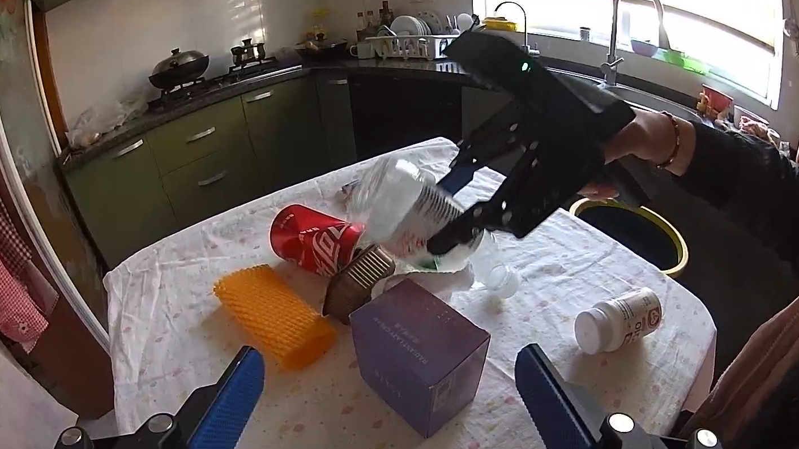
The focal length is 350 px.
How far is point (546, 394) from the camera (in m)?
0.091
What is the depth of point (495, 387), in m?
0.256
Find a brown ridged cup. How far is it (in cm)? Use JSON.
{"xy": [360, 281], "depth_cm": 28.5}
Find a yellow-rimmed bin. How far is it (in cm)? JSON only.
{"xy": [638, 238], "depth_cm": 54.5}
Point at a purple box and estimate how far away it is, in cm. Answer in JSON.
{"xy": [417, 351], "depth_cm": 20.1}
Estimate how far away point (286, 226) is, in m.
0.361
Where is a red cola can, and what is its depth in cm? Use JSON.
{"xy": [312, 238], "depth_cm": 34.2}
